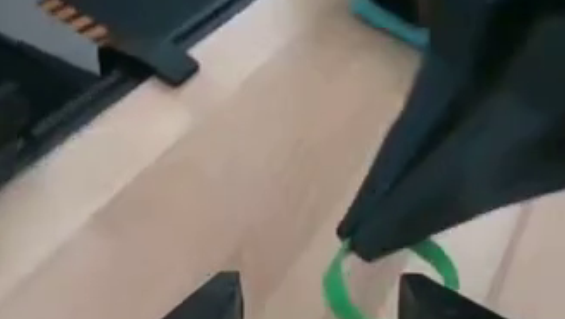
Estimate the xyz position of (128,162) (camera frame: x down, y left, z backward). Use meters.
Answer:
(0.002, 0.082, -0.296)

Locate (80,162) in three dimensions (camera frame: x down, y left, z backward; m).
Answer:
(0.002, 0.106, -0.291)

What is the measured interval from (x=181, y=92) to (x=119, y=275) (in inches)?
5.12

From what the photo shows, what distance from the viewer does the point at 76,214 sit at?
0.881 feet

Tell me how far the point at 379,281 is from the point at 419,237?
0.12 m

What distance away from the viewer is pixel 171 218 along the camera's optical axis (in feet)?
0.91

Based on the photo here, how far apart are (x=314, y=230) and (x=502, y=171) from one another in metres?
0.14

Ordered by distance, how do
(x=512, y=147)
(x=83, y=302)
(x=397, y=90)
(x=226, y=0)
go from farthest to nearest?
1. (x=226, y=0)
2. (x=397, y=90)
3. (x=83, y=302)
4. (x=512, y=147)

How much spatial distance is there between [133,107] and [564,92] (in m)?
0.24

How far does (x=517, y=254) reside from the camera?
300mm

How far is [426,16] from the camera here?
16.7 cm

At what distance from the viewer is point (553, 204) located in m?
0.33

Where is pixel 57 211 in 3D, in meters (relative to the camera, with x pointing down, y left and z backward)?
(0.025, 0.109, -0.268)

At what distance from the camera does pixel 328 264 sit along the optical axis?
0.895 feet

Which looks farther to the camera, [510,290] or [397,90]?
[397,90]

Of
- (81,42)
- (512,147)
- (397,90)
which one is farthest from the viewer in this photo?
(81,42)

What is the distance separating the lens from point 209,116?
33.1 centimetres

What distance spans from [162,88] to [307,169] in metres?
0.10

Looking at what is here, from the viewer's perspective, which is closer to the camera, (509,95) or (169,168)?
(509,95)

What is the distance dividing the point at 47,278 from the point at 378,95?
230mm

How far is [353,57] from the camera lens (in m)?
0.40

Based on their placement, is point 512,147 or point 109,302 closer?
point 512,147

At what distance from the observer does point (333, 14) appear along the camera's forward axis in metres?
0.43
